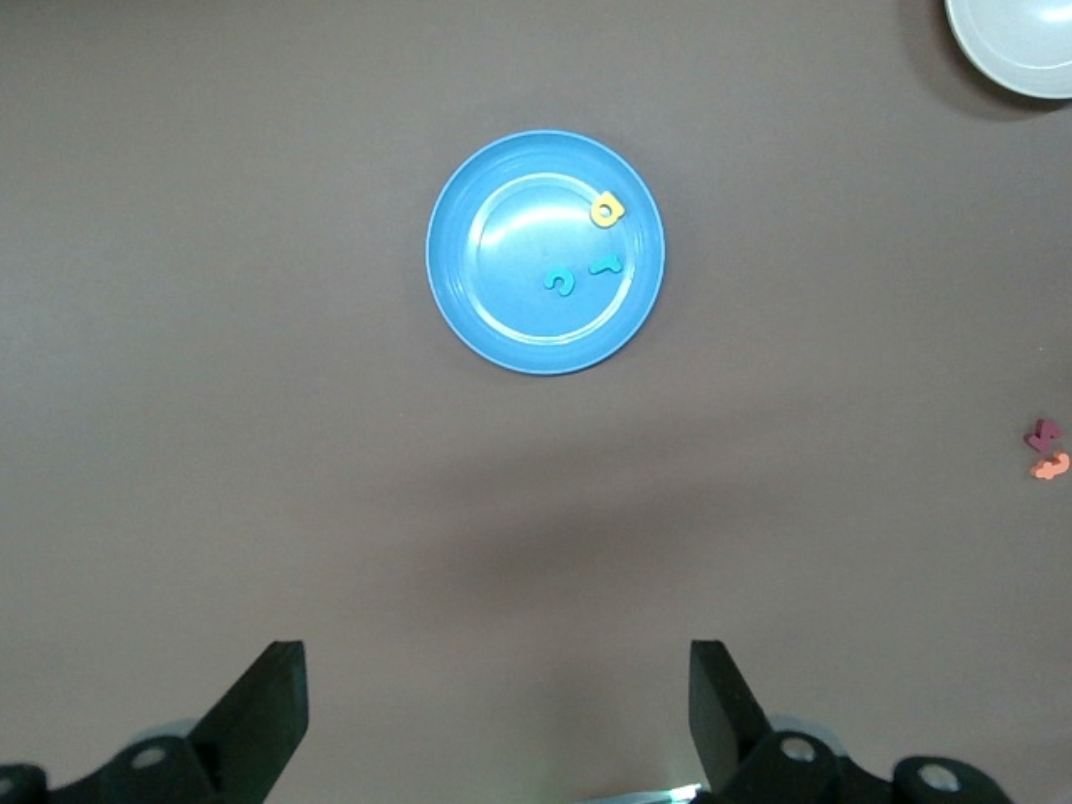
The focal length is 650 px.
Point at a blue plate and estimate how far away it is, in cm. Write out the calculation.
Location: (545, 267)
Edges: (545, 131), (545, 374)
Size in the image = 374 - 131 = 243 px
True size ≈ 19.8 cm
Depth = focal length * true size / size in the image = 650 * 19.8 / 243 = 53.0 cm
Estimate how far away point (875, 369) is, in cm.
57.0
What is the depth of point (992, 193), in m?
0.542
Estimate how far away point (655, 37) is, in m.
0.526
